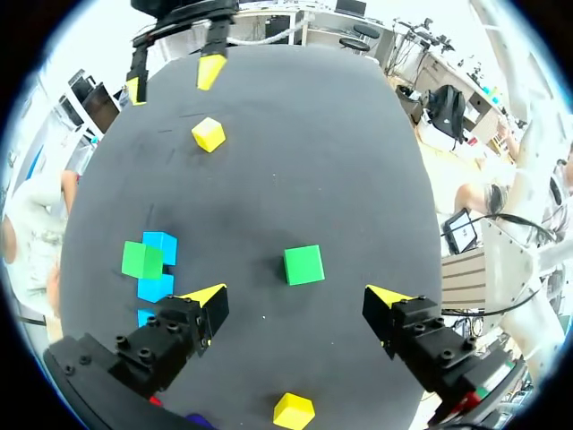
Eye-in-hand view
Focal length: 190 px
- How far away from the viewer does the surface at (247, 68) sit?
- about 310 millimetres
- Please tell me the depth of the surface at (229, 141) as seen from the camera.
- about 228 millimetres
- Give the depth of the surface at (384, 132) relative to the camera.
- about 257 millimetres
